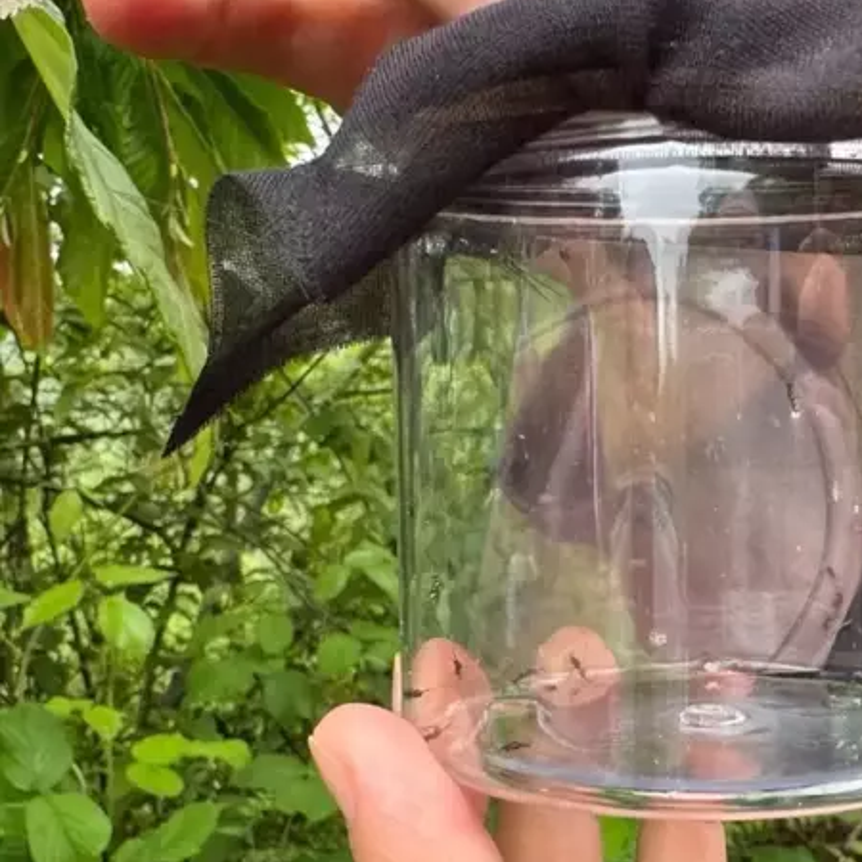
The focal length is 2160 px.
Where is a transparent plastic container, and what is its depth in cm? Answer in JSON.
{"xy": [711, 474], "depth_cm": 29.7}
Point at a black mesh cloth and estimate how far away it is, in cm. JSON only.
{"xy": [621, 58], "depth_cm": 23.3}
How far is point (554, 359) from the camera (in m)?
0.295
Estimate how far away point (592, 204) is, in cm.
27.7
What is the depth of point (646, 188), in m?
0.274
